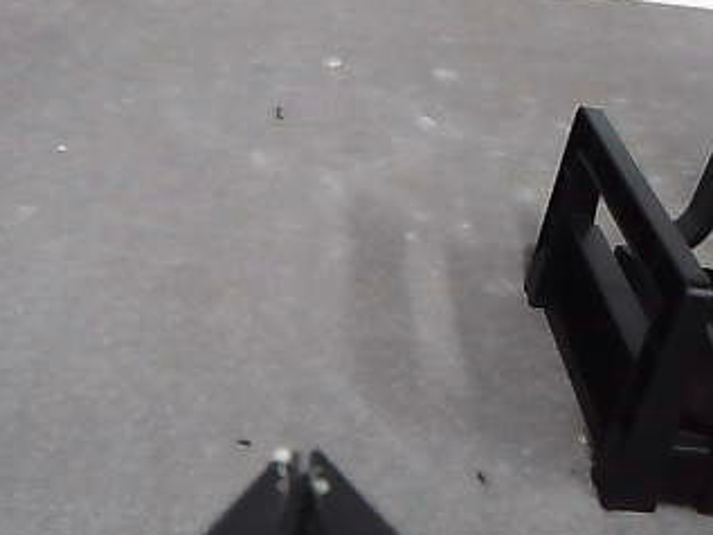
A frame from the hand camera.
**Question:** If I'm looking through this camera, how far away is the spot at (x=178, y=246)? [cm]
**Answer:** about 38.3 cm

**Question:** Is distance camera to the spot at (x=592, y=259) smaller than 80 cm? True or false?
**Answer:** true

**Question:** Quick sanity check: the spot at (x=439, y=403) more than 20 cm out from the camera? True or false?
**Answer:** true

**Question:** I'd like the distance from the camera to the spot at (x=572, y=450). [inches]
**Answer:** about 12.5 in

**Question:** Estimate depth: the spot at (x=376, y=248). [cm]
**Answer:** about 40.3 cm

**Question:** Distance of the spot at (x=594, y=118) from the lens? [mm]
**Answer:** about 359 mm

